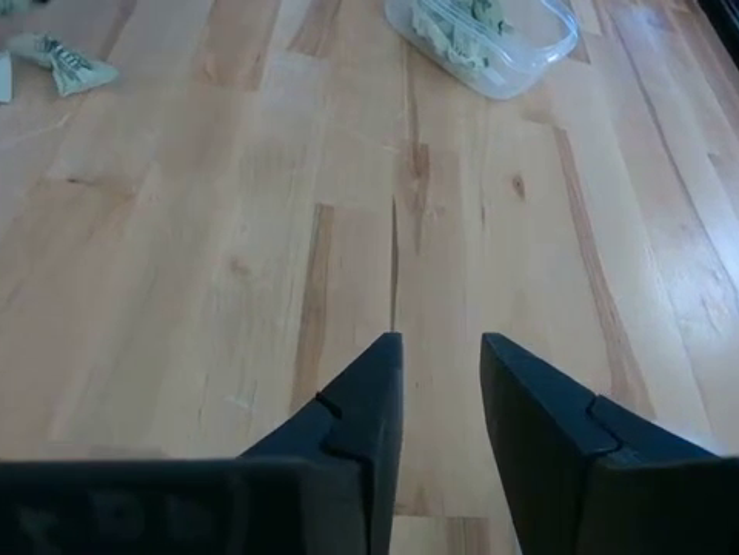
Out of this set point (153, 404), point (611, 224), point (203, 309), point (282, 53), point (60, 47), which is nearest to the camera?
point (153, 404)

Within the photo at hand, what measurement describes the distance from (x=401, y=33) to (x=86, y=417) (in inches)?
12.78

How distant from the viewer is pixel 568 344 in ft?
0.86

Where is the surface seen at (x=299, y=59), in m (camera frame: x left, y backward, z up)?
(0.046, -0.339, 0.146)

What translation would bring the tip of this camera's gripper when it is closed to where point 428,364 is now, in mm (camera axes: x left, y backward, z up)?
(-10, -130, -24)

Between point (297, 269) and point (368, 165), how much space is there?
0.282 feet

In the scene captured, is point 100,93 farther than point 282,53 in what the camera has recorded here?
No

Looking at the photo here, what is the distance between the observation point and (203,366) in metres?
0.22

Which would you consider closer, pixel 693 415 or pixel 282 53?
pixel 693 415

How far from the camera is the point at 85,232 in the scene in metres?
0.24

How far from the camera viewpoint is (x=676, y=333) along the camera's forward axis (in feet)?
0.92

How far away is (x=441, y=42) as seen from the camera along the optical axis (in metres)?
0.36

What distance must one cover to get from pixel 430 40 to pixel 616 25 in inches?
9.28

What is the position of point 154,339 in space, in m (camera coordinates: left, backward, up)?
(0.091, -0.220, -0.026)

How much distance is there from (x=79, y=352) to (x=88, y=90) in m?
0.16

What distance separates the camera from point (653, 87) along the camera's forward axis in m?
0.42

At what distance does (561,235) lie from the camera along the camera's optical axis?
0.30 meters

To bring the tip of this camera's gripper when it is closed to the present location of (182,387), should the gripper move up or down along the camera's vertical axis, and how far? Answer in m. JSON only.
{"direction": "down", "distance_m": 0.027}

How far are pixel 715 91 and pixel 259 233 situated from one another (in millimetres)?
445

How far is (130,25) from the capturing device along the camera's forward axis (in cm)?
32.1

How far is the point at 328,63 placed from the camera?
34.2 cm

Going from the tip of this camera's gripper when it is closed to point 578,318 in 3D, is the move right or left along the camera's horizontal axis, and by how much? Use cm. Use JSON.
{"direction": "right", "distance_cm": 9.8}

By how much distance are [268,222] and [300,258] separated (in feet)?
0.09

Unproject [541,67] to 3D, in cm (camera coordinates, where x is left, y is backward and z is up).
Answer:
(-12.0, -34.2, 14.7)

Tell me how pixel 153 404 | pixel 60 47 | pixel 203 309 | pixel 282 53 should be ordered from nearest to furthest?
pixel 153 404
pixel 203 309
pixel 60 47
pixel 282 53

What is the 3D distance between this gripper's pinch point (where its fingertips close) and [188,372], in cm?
14.3
